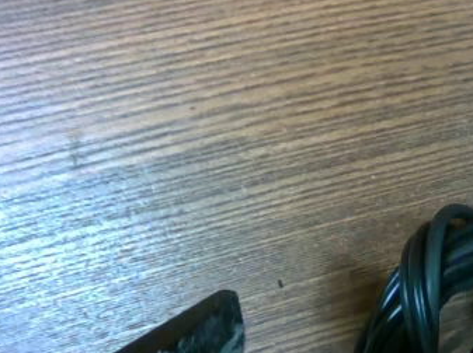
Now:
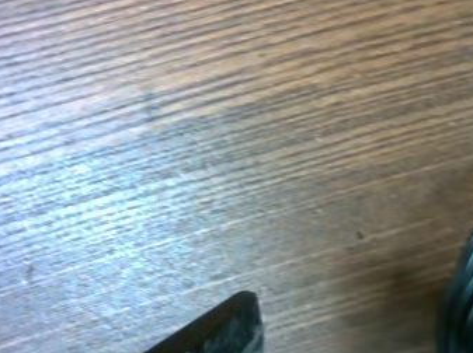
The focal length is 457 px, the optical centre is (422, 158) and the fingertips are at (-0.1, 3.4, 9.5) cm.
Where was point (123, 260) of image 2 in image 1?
[33, 309]
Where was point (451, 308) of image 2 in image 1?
out of view
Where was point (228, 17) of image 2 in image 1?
[161, 71]
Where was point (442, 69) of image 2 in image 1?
[366, 125]
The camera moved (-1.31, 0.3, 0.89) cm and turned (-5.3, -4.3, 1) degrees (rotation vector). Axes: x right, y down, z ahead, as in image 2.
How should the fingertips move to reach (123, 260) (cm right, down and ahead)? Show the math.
Same point in image 1: (33, 309)
Lens distortion: small
Corrected for the turn = (33, 309) rotated by (5.3, 4.3, -1) degrees = (99, 262)
Disparity in x = 99 - 123 = -24 px
Pixels from centre = 99 - 422 = -323 px
Depth = (focal length * move right - pixels from centre * move ahead) / disparity = (457 * (-1.31) - (-323) * 0.89) / (-24) = (-598.67 - (-287.47)) / (-24) = -311.2 / (-24) = 13.0 cm
Right of the camera = (x - centre x) * depth / focal length = (123 - 422) * 13.0 / 457 = -8.5 cm
Down from the camera = (y - centre y) * depth / focal length = (260 - 158) * 13.0 / 457 = 2.9 cm
From the fingertips = (right, down, depth) - fingertips = (-8.5, 2.9, 13.0) - (-0.1, 3.4, 9.5) = (-8.4, -0.5, 3.5) cm
Would the fingertips close on that exact spot? no
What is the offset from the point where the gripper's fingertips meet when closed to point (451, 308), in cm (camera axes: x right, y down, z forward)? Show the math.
Same point in image 1: out of view, so can't triangulate
Estimated depth: about 11.3 cm
Right of the camera = (x - centre x) * depth / focal length = (451 - 422) * 11.3 / 457 = 0.7 cm
Down from the camera = (y - centre y) * depth / focal length = (308 - 158) * 11.3 / 457 = 3.7 cm
From the fingertips = (right, down, depth) - fingertips = (0.7, 3.7, 11.3) - (-0.1, 3.4, 9.5) = (0.8, 0.3, 1.8) cm
Would the fingertips close on that exact spot? maybe
